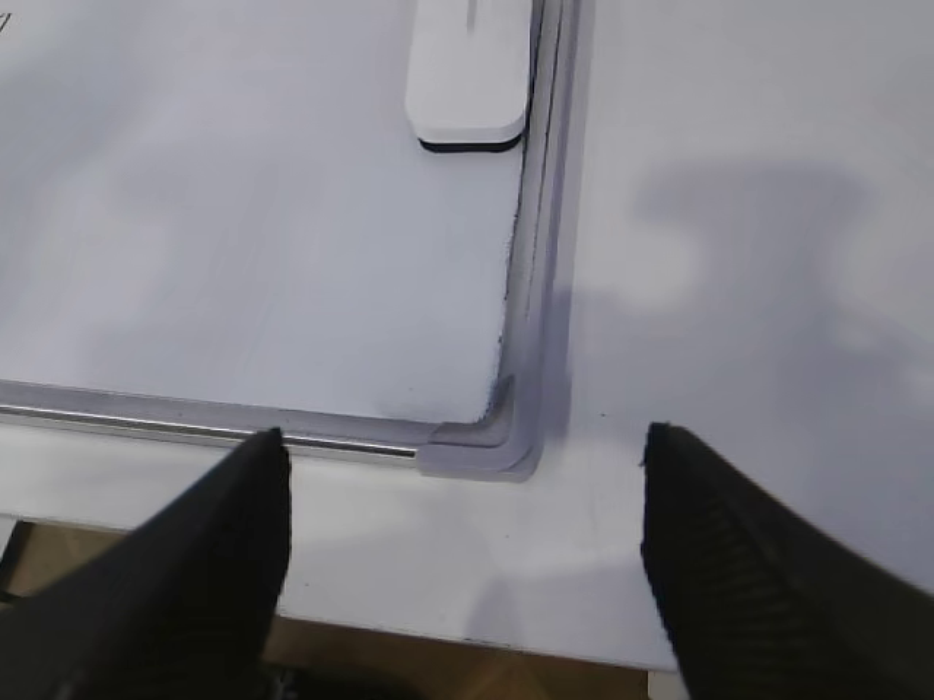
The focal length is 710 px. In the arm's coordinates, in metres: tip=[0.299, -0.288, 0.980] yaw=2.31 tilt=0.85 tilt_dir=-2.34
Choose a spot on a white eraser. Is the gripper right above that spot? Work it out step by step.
White eraser: at (472, 44)
Spot straight below the gripper: (489, 572)
Gap right in the image ≈ -0.003 m
Gap up in the image ≈ 0.258 m
Image right, in the arm's axes = (cos(yaw), sin(yaw)) = (cos(2.31), sin(2.31)) = (-0.674, 0.739)
Image up, in the arm's axes = (-sin(yaw), cos(yaw)) = (-0.739, -0.674)
Move = gap right × image right + gap up × image up = -0.003 × (-0.674, 0.739) + 0.258 × (-0.739, -0.674) = (-0.189, -0.176) m
Goal = tip + move = (0.299, -0.288) + (-0.189, -0.176) = (0.110, -0.464) m
Length of the move = √((-0.189)² + (-0.176)²) = 0.258 m
Lined up (within 0.02 m)? 0.258 ≥ 0.02, so no
